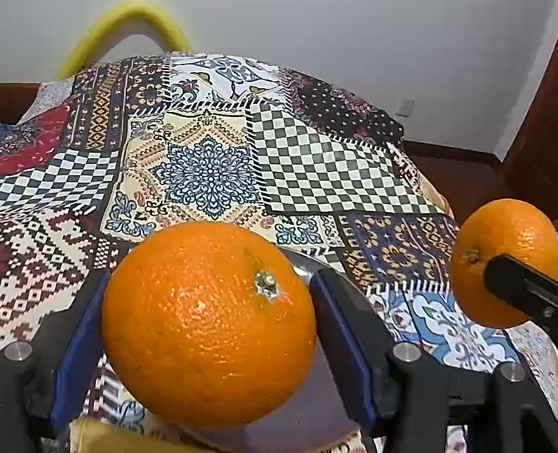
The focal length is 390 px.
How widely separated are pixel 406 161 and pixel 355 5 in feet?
3.289

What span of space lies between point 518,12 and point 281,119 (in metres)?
1.826

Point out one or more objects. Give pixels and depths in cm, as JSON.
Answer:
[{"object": "patchwork cloth", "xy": [201, 162], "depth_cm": 46.0}, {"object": "grey-purple plate", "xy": [295, 432], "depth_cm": 22.5}]

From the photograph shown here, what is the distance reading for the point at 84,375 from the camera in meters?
0.079

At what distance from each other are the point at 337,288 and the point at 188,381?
0.152 ft

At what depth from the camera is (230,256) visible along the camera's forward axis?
0.317ft

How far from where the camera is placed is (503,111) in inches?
75.86

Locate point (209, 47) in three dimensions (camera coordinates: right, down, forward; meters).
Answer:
(-0.246, -0.667, 1.308)

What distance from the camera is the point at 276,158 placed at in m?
0.493

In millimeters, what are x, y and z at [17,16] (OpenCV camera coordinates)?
(-916, -738, 984)

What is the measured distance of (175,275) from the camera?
3.50 inches

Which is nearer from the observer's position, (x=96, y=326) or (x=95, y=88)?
(x=96, y=326)

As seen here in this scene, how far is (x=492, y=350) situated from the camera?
0.347 m

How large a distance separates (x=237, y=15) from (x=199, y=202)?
1.116 m

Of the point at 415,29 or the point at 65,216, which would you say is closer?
the point at 65,216

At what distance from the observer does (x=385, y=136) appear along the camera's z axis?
26.02 inches

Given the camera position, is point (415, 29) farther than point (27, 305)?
Yes

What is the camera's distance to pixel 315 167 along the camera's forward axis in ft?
1.630
